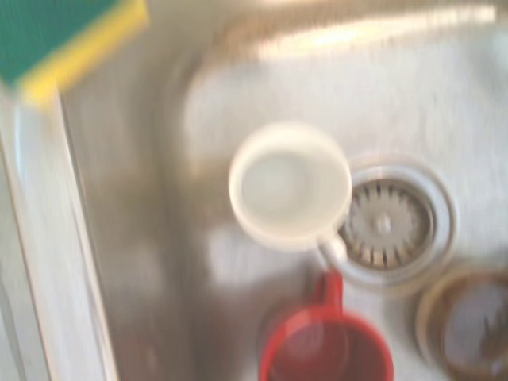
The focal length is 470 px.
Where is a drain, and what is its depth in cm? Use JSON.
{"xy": [389, 226], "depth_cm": 42.6}
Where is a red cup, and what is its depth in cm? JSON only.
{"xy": [323, 343], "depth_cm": 42.7}
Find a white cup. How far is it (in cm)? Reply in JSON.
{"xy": [290, 174], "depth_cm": 39.3}
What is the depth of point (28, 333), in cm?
41.8
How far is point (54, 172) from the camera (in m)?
0.406
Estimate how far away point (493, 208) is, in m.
0.430
